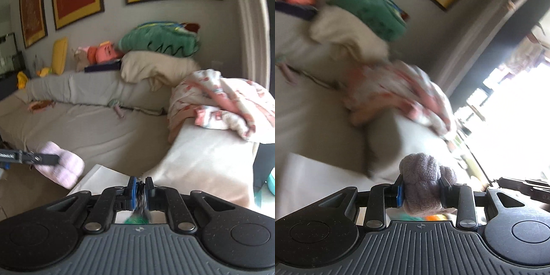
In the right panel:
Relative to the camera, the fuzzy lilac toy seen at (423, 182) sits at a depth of 11.9 cm.
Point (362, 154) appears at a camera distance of 57.0 cm.
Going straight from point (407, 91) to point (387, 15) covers 44.6 cm.
